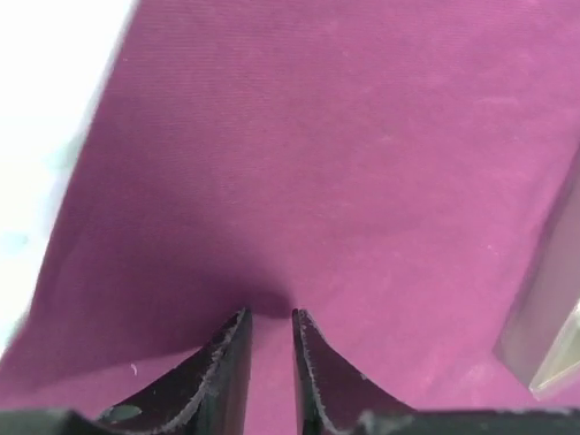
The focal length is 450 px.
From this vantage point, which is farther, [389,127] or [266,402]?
[266,402]

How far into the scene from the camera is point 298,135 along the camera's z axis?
0.119 metres

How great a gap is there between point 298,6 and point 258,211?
2.08 inches

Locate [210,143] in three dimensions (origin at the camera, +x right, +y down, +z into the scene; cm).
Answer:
(-1.9, -1.8, 10.8)

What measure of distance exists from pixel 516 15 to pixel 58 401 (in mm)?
175

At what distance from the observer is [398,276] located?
175mm

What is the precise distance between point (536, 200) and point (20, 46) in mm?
192

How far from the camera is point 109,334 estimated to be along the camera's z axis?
0.125 m

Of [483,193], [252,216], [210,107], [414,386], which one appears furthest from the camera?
[414,386]

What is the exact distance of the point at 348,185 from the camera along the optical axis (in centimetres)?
13.7

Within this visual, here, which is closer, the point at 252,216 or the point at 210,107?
the point at 210,107

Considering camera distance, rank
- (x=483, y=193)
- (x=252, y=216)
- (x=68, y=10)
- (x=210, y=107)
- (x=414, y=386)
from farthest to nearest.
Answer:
1. (x=414, y=386)
2. (x=483, y=193)
3. (x=252, y=216)
4. (x=210, y=107)
5. (x=68, y=10)

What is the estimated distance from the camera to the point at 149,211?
0.360 feet

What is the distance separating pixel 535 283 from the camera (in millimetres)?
236

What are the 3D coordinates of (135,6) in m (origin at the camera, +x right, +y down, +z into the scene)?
(-0.029, -0.040, 0.086)

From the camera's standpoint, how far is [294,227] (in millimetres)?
136

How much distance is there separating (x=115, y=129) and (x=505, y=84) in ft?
0.390

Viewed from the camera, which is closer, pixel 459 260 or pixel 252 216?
pixel 252 216

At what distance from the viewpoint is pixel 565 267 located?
0.719ft

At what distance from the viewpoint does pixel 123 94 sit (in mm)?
93

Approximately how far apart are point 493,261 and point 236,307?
126 mm

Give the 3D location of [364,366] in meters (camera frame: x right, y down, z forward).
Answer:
(0.034, 0.068, 0.201)

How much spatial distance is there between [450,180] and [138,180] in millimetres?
105
